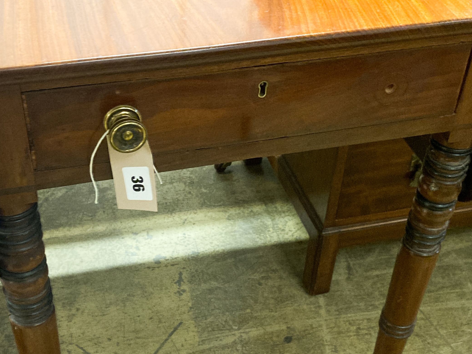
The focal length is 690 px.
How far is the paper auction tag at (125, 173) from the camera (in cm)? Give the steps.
Endpoints: (144, 143), (156, 211)
Physical size ≈ 8.0 cm
Size in the image = √((156 − 144)² + (211 − 143)²) = 69 px
Depth = focal length × physical size ÷ size in the image = 690 × 8.0 ÷ 69 = 80.0 cm
